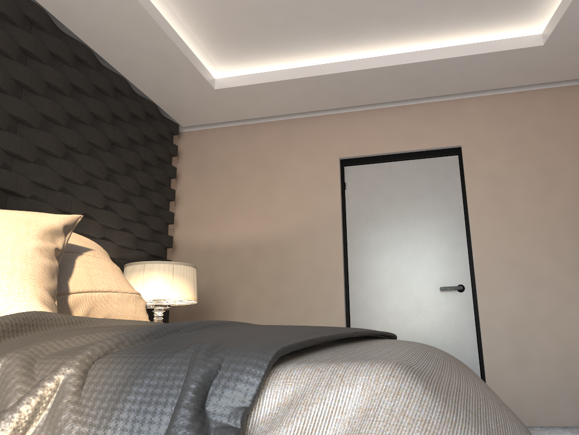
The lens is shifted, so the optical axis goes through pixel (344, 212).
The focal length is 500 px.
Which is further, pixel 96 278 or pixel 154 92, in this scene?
pixel 154 92

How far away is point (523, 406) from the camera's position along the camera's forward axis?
3.44 m

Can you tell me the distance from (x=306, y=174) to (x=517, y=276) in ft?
6.07

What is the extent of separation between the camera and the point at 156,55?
3.34 metres

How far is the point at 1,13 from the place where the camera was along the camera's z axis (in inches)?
101

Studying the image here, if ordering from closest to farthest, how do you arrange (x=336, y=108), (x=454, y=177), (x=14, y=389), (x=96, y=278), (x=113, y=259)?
(x=14, y=389) → (x=96, y=278) → (x=113, y=259) → (x=454, y=177) → (x=336, y=108)

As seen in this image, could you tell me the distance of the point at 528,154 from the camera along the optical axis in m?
3.86

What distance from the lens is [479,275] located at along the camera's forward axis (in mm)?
3709

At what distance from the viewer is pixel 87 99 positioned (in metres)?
3.20

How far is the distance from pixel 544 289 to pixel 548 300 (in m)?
0.08

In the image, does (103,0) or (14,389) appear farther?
(103,0)

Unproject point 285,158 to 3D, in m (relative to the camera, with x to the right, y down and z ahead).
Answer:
(-0.50, -0.46, 4.25)

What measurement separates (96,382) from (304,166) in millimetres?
3711

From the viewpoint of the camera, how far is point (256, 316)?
3.96 m

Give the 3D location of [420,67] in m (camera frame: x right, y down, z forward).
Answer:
(0.56, -1.05, 3.60)

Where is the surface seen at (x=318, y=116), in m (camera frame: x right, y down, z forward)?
(-0.22, -0.82, 4.29)

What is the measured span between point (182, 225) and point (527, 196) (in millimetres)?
2834

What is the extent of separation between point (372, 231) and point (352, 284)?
45 centimetres

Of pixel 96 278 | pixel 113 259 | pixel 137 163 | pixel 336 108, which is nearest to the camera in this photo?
pixel 96 278

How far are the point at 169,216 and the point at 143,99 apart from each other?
0.94 m

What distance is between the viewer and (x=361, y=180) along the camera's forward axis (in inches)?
163

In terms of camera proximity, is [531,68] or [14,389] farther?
[531,68]

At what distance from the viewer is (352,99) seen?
404cm
